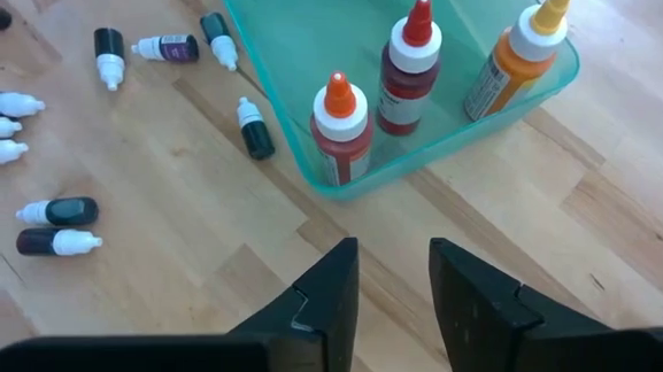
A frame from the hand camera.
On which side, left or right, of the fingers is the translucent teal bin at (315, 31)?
Left

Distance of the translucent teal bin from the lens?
307 mm

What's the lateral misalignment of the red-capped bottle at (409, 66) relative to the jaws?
Right 13 mm

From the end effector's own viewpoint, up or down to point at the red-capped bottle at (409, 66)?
Up

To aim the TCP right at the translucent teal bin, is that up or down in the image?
Up

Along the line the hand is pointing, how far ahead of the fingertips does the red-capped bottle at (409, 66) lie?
117 mm

